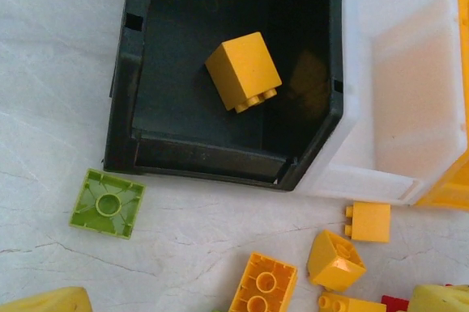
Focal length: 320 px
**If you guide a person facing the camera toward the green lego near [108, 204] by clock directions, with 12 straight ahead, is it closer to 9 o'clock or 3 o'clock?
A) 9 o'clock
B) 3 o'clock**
B

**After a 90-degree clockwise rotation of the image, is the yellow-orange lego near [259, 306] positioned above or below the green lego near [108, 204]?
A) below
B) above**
A

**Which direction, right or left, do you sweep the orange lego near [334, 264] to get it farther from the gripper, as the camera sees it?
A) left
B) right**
B

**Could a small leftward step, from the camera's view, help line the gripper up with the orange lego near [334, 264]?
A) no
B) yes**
A

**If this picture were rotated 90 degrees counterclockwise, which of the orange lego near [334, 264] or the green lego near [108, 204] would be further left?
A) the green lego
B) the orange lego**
A

